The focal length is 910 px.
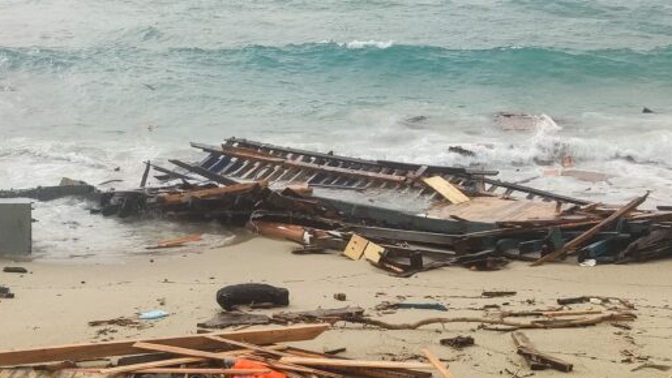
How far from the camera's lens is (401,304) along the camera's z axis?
8004 mm

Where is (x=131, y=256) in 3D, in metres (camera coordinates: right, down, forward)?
(-2.42, 0.80, 10.83)

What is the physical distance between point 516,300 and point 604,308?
0.83 m

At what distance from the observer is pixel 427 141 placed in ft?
57.6

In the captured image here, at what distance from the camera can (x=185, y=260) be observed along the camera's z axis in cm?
1062

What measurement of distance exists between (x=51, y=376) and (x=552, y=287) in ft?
16.3

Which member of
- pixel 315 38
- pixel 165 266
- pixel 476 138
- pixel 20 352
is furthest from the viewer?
pixel 315 38

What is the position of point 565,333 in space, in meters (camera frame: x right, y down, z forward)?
(1.82, 1.14, 7.11)

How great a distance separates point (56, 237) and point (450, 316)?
589 centimetres

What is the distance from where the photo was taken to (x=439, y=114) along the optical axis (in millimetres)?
20360

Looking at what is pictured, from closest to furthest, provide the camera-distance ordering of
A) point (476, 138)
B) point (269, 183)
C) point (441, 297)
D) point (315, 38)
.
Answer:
point (441, 297)
point (269, 183)
point (476, 138)
point (315, 38)

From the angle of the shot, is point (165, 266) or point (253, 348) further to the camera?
point (165, 266)

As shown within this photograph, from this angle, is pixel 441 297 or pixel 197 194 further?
pixel 197 194

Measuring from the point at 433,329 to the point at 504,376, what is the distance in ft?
3.81

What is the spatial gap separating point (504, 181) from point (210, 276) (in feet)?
17.9

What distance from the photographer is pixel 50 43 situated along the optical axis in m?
26.9

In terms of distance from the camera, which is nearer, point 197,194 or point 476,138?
point 197,194

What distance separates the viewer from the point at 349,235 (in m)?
10.6

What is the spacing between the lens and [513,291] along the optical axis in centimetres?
870

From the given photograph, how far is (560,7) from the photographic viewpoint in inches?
1398

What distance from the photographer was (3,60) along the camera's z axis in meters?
24.2

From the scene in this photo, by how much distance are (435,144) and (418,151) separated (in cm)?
74

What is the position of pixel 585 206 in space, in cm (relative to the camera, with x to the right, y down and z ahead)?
(301, 21, 1094)
